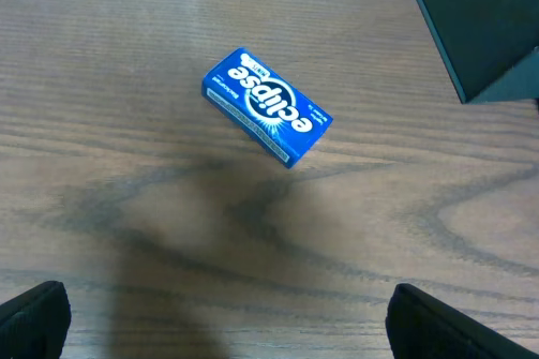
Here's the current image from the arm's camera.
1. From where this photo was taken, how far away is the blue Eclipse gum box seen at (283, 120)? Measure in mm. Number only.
206
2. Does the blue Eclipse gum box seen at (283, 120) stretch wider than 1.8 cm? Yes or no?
Yes.
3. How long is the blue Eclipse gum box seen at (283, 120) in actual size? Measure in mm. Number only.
76
